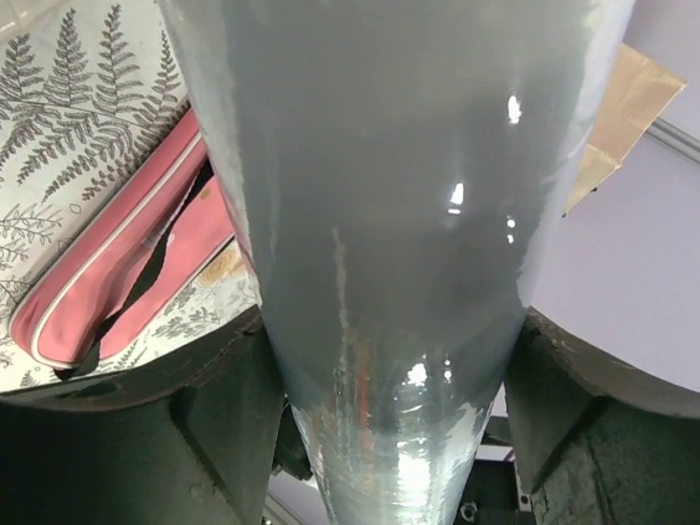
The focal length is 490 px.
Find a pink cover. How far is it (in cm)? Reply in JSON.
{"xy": [87, 286], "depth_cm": 26.6}
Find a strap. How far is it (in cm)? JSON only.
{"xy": [147, 277], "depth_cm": 29.0}
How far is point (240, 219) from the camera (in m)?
0.082
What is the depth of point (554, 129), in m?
0.066
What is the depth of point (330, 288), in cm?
8.0
